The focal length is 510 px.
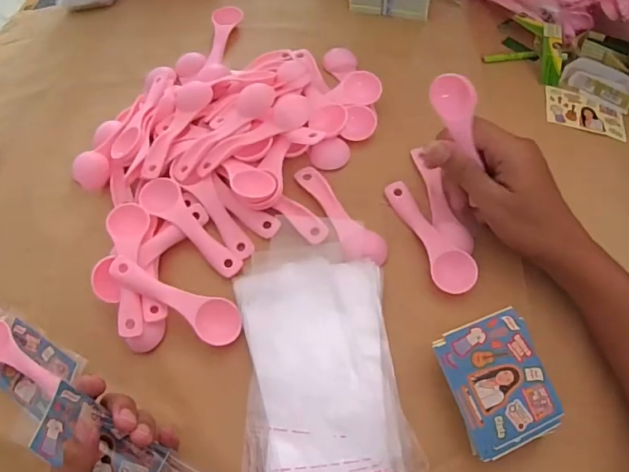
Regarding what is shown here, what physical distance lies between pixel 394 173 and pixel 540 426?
0.246 m

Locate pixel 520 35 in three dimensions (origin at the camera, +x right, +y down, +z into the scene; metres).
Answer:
(0.241, -0.250, 0.549)

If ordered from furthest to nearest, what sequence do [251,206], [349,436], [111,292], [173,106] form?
[173,106] → [251,206] → [111,292] → [349,436]

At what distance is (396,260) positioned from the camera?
0.407 meters

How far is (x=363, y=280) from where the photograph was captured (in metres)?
0.386

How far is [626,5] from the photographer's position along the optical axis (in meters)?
0.474

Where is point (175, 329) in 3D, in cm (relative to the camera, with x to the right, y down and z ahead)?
(-10.9, 7.1, 38.1)

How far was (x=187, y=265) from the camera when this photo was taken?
16.05 inches

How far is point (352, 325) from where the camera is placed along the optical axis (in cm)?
37.3

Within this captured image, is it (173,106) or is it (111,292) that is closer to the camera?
(111,292)

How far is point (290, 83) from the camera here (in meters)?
0.468

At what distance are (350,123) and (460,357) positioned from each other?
23.3 cm

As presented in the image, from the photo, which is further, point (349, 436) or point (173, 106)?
point (173, 106)

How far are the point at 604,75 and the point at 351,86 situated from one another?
0.971 ft

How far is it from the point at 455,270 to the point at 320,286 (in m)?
0.106

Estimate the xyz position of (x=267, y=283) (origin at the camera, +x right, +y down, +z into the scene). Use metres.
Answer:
(-0.036, 0.036, 0.388)

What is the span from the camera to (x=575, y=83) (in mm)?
497

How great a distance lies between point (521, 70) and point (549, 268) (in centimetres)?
26.8

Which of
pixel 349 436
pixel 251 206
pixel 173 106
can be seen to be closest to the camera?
pixel 349 436

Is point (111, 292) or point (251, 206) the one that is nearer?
point (111, 292)

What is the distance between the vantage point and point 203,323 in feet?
1.216

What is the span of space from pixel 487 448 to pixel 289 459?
0.138m

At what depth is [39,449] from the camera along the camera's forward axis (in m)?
0.300
